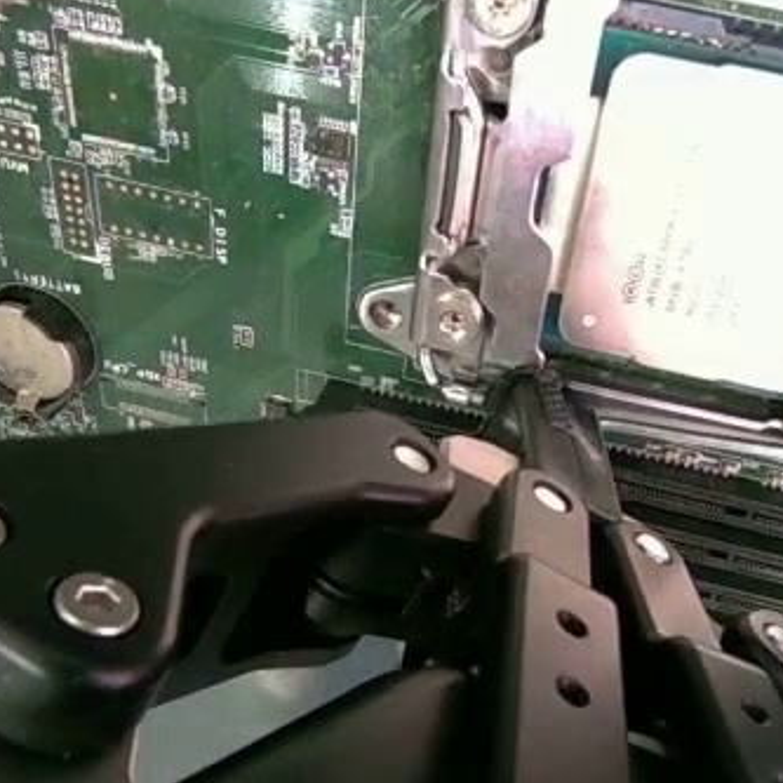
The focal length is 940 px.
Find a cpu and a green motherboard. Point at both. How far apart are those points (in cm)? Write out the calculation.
Cpu: at (748, 215), depth ~ 12.5 cm
Green motherboard: at (196, 149), depth ~ 14.5 cm
Difference across the image ~ 8.2 cm
Depth difference = 14.5 - 12.5 = 2.0 cm
Distance = sqrt(difference across the image**2 + depth difference**2) = sqrt(8.2**2 + 2.0**2) = 8.4 cm
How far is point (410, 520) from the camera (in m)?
0.11
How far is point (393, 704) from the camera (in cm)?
8.4
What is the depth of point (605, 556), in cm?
12.6
